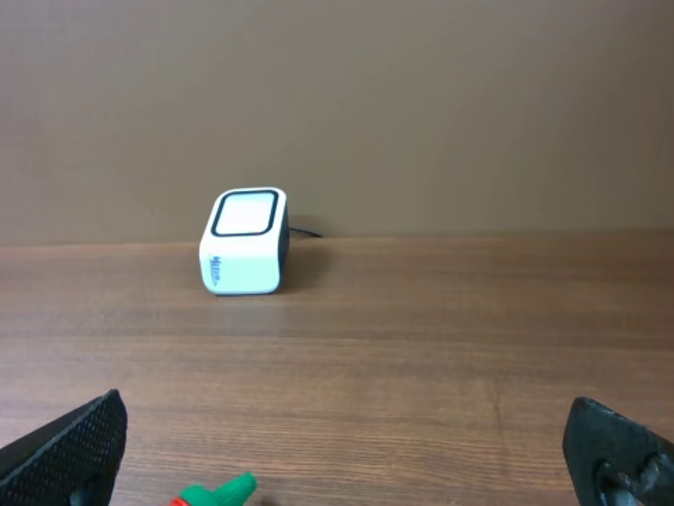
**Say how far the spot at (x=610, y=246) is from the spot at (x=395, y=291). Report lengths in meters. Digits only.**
0.278

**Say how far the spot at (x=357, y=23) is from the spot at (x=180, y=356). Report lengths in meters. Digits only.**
0.410

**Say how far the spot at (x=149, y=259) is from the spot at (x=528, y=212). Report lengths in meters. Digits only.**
0.516

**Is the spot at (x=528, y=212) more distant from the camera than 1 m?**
No.

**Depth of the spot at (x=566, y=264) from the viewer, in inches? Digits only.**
20.3

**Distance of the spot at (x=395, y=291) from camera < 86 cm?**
Yes.

